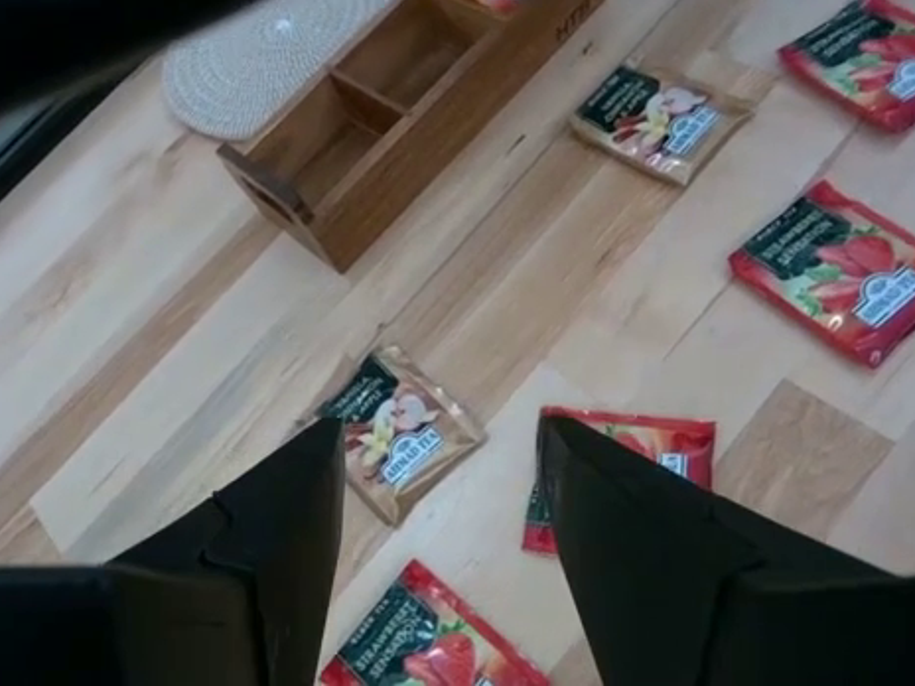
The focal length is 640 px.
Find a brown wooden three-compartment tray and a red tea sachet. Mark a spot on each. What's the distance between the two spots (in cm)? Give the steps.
Brown wooden three-compartment tray: at (387, 115), depth ≈ 36.4 cm
Red tea sachet: at (839, 265), depth ≈ 28.5 cm
Gap across the image ≈ 22.4 cm
Depth gap = 36.4 - 28.5 = 7.9 cm
Total distance = √(gap across the image² + depth gap²) = √(22.4² + 7.9²) = 23.8 cm
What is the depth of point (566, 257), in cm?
33.1
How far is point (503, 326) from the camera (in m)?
0.33
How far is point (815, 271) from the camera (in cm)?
28.8
